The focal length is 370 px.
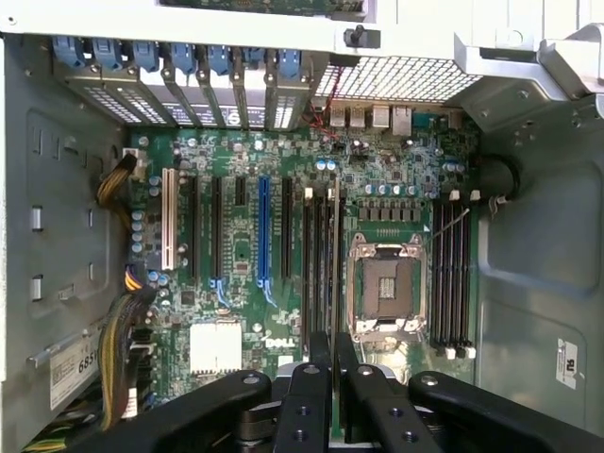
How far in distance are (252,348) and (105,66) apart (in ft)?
0.81

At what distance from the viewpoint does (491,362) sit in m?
0.34

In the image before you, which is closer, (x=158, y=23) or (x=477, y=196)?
(x=158, y=23)

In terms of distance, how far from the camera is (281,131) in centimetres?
33.7

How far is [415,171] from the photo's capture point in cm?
35.0

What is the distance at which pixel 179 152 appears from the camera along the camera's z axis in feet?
1.05

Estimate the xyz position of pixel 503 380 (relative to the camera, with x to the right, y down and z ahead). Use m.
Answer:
(0.176, 0.131, 0.321)

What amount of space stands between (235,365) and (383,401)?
26.6 centimetres

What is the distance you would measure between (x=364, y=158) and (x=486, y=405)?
27.0 centimetres

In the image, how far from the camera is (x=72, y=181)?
0.24 meters

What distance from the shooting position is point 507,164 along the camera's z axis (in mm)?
311

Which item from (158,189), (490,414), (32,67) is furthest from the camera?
(158,189)

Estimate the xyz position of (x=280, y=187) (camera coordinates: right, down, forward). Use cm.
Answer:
(-1.9, -3.9, 33.7)

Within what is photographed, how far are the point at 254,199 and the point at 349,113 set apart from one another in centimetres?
11.4

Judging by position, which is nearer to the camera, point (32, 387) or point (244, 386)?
point (244, 386)

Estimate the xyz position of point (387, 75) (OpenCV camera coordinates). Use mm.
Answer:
(59, -107, 253)

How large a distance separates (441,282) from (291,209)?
0.16 metres

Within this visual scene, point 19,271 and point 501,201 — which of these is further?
point 501,201

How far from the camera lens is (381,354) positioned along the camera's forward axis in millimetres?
349

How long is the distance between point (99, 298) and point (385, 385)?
0.828ft

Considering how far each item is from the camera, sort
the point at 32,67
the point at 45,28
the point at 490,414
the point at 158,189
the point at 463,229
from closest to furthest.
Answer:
the point at 490,414, the point at 45,28, the point at 32,67, the point at 158,189, the point at 463,229

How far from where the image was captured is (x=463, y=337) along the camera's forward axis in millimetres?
355

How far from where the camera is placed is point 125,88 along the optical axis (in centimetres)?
23.0
